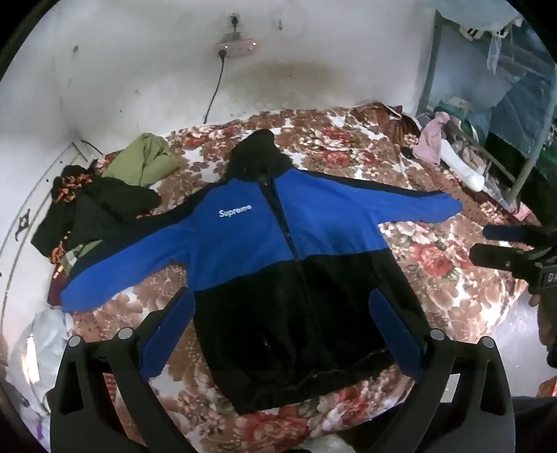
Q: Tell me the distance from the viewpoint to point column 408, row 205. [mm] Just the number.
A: 646
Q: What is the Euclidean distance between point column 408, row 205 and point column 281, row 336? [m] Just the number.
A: 0.591
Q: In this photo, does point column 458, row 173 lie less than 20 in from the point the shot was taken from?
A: Nope
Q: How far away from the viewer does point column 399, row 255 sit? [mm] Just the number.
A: 541
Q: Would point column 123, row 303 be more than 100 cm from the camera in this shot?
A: Nope
